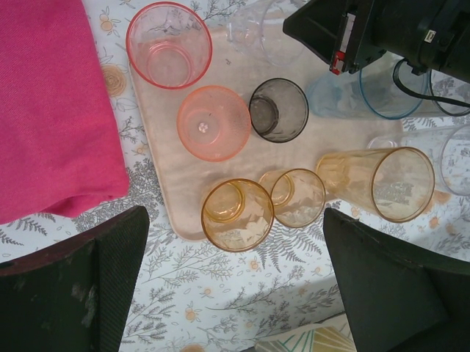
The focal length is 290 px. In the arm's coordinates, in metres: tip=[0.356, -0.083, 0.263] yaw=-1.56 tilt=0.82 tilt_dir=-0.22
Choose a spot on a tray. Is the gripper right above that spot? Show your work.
Tray: pixel (163, 176)
Going straight down, the gripper lands at: (193, 176)
Offset right in the image: about -0.040 m
Offset up in the image: about 0.001 m
Image right, in the arm's axes = (cos(yaw), sin(yaw)) = (cos(-1.56), sin(-1.56)) = (0.011, -1.000)
Image up, in the arm's axes = (-sin(yaw), cos(yaw)) = (1.000, 0.011)
Move = offset right * image right + offset up * image up = -0.040 * (0.011, -1.000) + 0.001 * (1.000, 0.011) = (0.001, 0.040) m
Goal = tip + move = (0.356, -0.083) + (0.001, 0.040) = (0.357, -0.043) m
Length of the move = sqrt(0.001^2 + 0.040^2) = 0.040 m
Lined up (within 0.02 m)? 0.040 >= 0.02, so no
